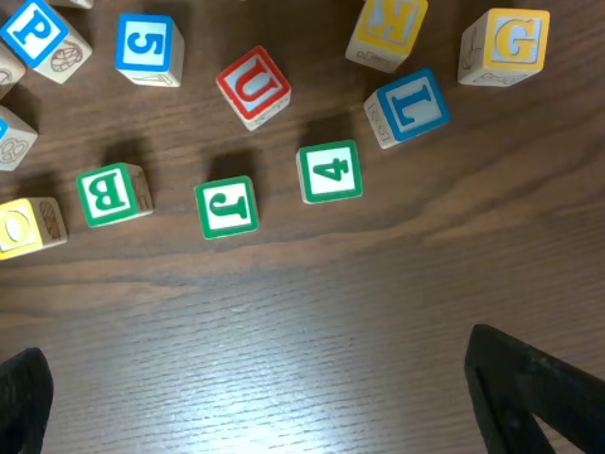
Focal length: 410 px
1. how much to nudge the hand left or right for the block at pixel (503, 48)
Best guess: 0.130 meters right.
2. If I wanted my jaws lined up with the wooden cube at pixel (24, 222), how far would I slide sideways?
Close to 0.125 meters left.
3. Robot self-check: advance 0.3 meters in gripper direction; still short of the block at pixel (503, 48)? True or false?
False.
4. Along the approach direction, how far is the wooden cube at pixel (24, 222) past the fingertips?
0.136 meters from the fingertips.
